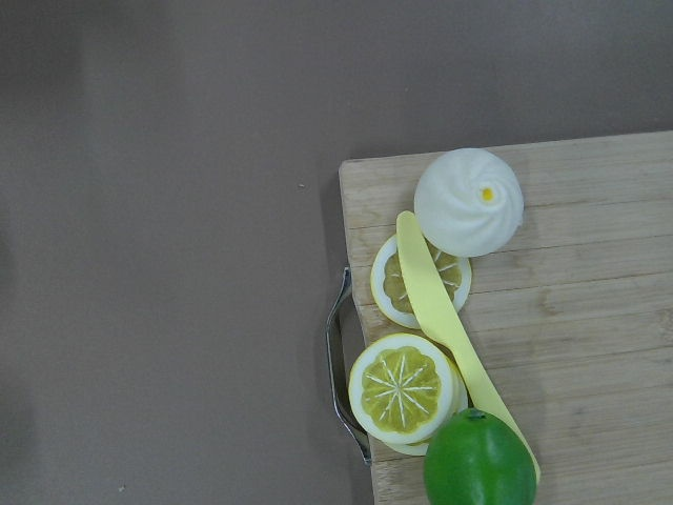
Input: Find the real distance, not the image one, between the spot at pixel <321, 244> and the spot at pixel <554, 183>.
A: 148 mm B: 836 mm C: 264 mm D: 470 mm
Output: A: 148 mm
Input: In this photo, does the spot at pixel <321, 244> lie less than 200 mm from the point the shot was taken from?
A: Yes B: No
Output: B: No
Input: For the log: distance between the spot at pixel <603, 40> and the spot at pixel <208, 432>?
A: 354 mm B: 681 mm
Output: A: 354 mm
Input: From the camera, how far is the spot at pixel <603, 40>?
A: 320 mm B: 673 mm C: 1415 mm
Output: A: 320 mm
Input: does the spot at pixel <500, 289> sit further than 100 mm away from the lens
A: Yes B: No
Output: A: Yes
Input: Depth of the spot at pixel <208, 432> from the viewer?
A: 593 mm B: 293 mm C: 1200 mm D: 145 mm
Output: B: 293 mm
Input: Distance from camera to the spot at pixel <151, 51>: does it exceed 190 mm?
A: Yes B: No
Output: A: Yes
